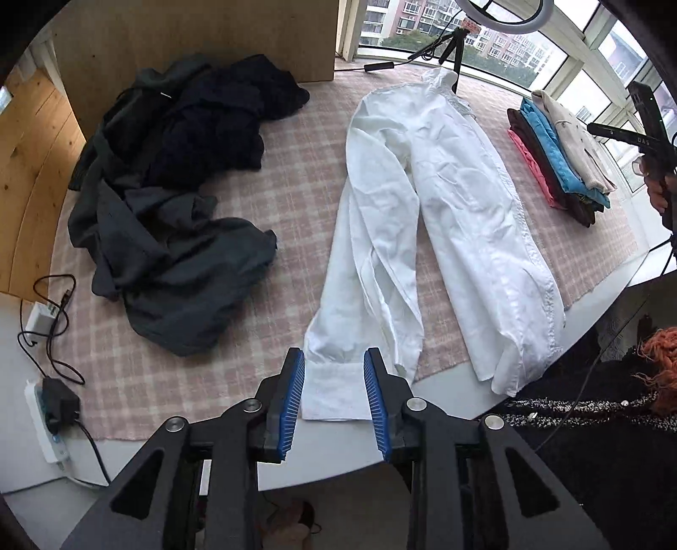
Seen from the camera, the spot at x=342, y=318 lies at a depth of 26.2 cm.
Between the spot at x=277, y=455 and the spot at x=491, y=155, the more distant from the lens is the spot at x=491, y=155.
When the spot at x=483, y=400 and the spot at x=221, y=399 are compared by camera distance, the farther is the spot at x=483, y=400.
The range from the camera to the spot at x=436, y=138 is 32.6 cm.
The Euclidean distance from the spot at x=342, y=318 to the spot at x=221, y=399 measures 14.8 cm.
